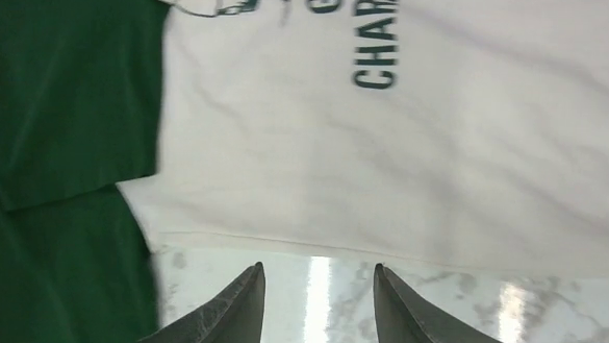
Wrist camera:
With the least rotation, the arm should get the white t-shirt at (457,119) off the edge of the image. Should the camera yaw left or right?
Left
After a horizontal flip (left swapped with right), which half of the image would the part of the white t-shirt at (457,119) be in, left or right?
Left
